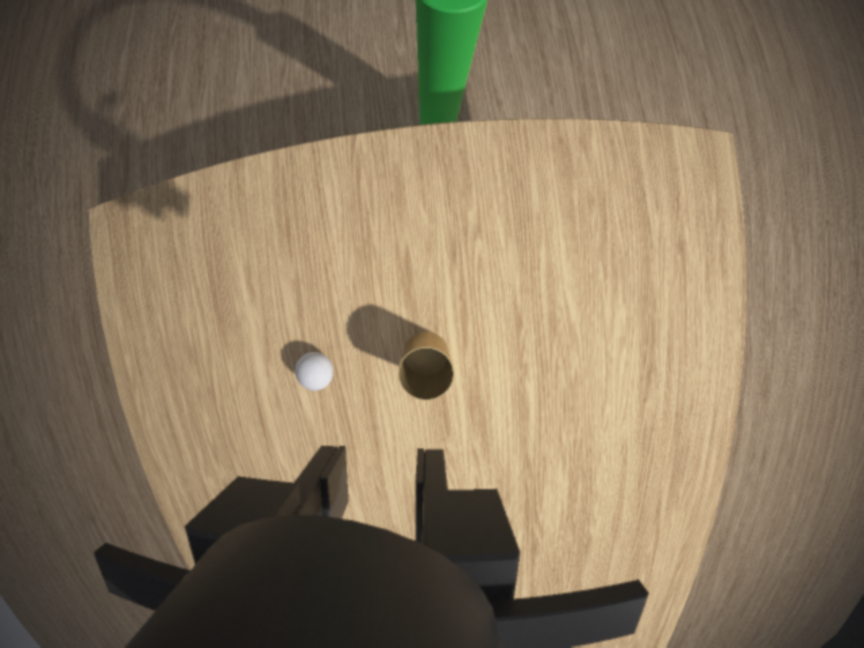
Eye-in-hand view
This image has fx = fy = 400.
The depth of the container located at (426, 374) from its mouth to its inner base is 7.4 cm.
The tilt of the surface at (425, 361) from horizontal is 0°.
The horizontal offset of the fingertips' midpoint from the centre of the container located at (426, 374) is 4.1 cm.
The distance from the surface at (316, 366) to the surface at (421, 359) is 11.7 cm.
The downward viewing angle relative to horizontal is 80°.
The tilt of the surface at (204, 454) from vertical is 90°.
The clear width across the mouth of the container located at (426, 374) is 5.1 cm.
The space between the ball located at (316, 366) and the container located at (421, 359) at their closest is 7.8 cm.
